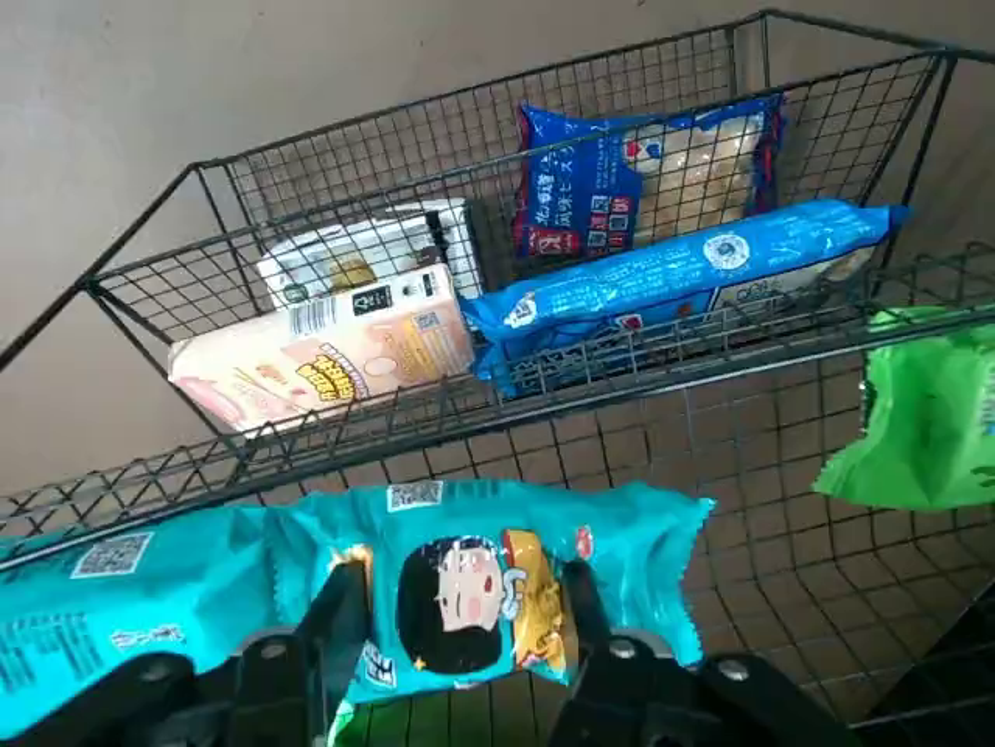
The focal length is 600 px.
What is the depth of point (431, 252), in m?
0.437
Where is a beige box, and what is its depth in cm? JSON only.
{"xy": [322, 354], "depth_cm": 32.1}
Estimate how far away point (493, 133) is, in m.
0.466
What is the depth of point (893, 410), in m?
0.142
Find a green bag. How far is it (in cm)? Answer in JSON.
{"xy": [924, 458], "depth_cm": 14.6}
